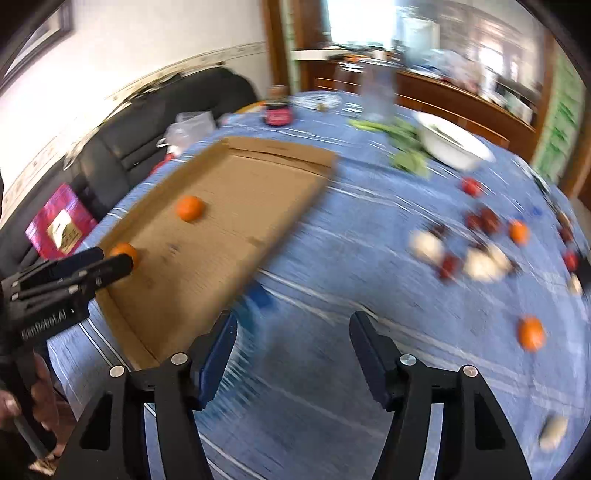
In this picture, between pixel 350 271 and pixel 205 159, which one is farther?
pixel 205 159

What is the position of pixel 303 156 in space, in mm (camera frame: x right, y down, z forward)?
(15, -132, 282)

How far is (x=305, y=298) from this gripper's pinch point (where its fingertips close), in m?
0.062

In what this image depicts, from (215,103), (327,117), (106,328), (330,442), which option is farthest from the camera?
(215,103)

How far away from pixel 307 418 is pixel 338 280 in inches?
4.70

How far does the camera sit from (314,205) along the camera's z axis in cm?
25.3

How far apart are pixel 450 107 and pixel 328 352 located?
959 mm

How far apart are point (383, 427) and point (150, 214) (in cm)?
35.9

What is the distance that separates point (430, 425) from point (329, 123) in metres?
0.496

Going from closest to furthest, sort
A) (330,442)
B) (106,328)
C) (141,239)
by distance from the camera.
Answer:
(330,442) < (106,328) < (141,239)

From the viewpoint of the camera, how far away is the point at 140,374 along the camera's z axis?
0.063 metres

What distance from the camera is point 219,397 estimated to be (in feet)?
0.472

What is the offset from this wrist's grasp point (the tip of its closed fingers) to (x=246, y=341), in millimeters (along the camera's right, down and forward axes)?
(-38, 34, 43)

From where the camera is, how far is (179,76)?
0.852 meters

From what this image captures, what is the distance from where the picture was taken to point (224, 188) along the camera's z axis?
11.62 inches

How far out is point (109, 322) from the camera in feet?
0.484

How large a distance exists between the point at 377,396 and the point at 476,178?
0.392m

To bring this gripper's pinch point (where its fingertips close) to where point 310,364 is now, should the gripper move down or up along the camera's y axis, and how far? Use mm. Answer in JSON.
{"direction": "down", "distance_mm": 46}

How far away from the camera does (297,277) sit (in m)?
0.203

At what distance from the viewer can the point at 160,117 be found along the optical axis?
0.830m

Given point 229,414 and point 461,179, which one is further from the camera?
point 461,179

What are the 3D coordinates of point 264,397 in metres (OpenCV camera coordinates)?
(-0.020, 0.106, 0.143)

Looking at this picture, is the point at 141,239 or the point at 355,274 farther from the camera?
the point at 141,239

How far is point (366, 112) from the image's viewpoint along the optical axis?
369mm

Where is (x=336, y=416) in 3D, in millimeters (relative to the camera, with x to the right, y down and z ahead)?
(32, 115, 129)

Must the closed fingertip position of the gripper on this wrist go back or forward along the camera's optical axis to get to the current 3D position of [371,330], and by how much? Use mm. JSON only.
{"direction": "back", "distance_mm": 39}

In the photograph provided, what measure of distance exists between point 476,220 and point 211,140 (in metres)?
0.470
